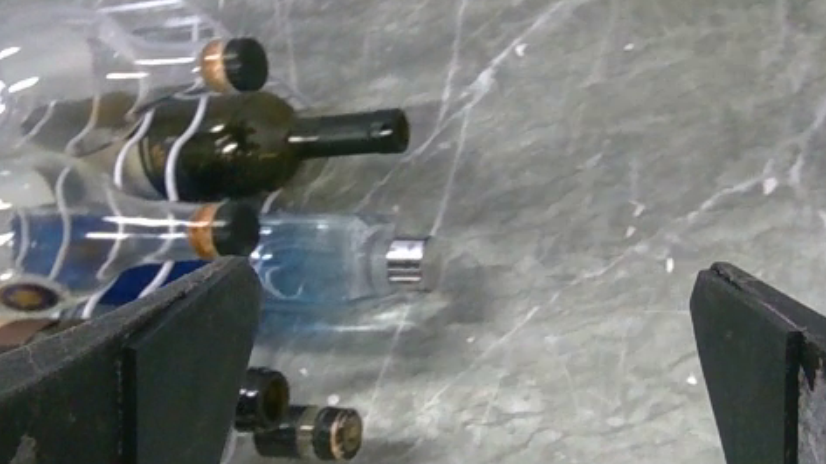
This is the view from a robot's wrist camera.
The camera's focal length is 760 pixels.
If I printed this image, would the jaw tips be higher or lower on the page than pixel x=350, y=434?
higher
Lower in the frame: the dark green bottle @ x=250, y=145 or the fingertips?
the fingertips
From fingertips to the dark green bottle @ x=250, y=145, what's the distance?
0.387 metres
